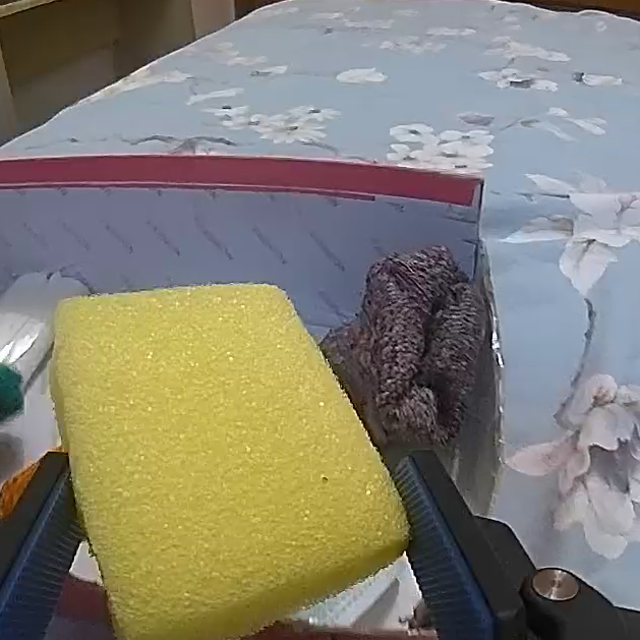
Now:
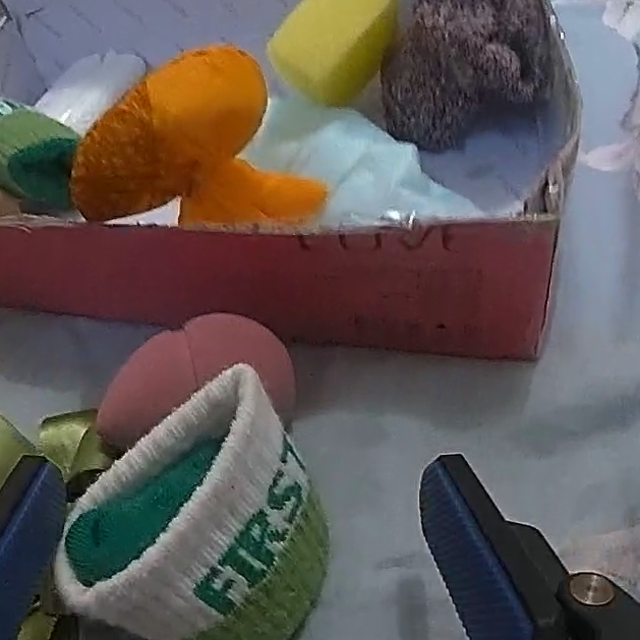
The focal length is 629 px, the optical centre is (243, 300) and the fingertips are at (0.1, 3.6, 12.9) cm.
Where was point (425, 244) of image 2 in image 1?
[316, 639]
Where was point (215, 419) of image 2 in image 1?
out of view
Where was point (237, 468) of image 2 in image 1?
out of view
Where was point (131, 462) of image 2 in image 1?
out of view
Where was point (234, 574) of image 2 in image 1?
out of view
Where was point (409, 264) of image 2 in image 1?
out of view
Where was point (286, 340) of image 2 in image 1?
out of view
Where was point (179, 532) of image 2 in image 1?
out of view
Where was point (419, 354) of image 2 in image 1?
out of view
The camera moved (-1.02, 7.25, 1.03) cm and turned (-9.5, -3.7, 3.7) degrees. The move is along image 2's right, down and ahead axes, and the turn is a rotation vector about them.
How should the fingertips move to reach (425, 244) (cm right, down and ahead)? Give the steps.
Match in image 1: (316, 639)
Lens distortion: too large to triangulate
Depth ≈ 14.2 cm
Right of the camera ≈ 4.3 cm
Down from the camera ≈ -1.3 cm
Offset = (right, down, depth) − fingertips = (4.3, -1.3, 14.2) − (0.1, 3.6, 12.9) = (4.2, -4.9, 1.3) cm
Would the fingertips close on that exact spot? no
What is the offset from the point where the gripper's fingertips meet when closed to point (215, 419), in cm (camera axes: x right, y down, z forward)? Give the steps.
Match in image 1: out of view, so can't triangulate
Depth ≈ 12.3 cm
Right of the camera = (x − centre x) × depth ÷ focal length = (215 − 243) × 12.3 ÷ 629 = -0.5 cm
Down from the camera = (y − centre y) × depth ÷ focal length = (419 − 300) × 12.3 ÷ 629 = 2.3 cm
Offset = (right, down, depth) − fingertips = (-0.5, 2.3, 12.3) − (0.1, 3.6, 12.9) = (-0.6, -1.3, -0.6) cm
Would the fingertips close on that exact spot? maybe
